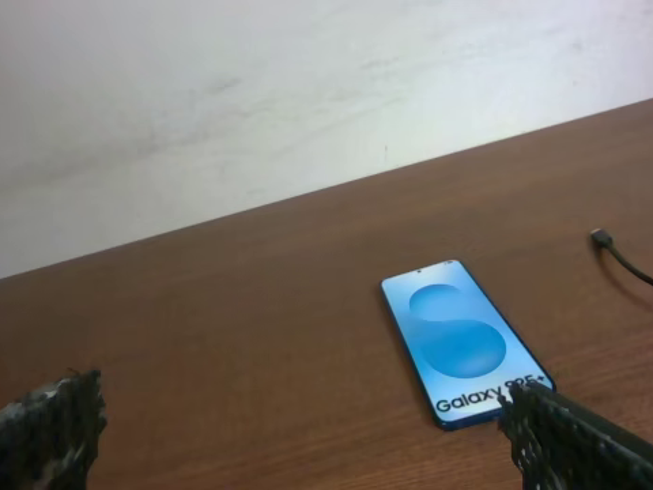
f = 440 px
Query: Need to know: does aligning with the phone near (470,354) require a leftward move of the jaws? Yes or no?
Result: No
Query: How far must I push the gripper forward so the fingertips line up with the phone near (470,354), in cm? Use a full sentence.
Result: The axial distance from the jaws to the phone near (470,354) is 17 centimeters.
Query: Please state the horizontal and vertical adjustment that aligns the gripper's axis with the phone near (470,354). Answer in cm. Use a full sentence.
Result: Aligning the claw with the phone near (470,354) in the end effector's frame takes 11 centimeters right and 13 centimeters down.
